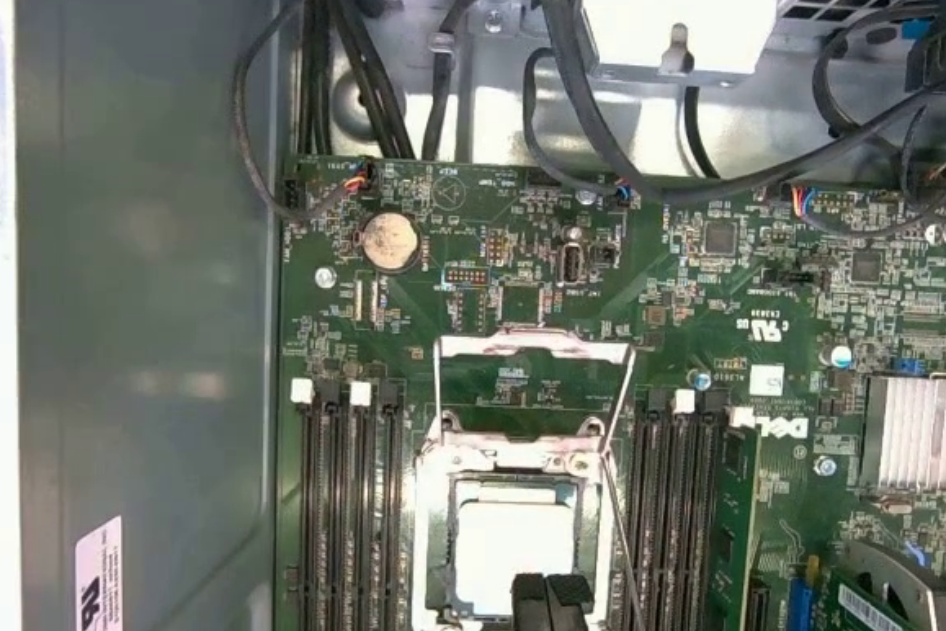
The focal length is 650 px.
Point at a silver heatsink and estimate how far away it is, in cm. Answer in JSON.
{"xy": [930, 425], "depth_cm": 24.6}
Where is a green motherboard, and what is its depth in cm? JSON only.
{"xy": [757, 321], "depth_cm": 25.0}
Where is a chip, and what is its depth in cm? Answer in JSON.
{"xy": [719, 234], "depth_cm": 24.7}
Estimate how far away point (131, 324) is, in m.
0.143
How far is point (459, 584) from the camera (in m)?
0.246
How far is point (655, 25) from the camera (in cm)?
15.8
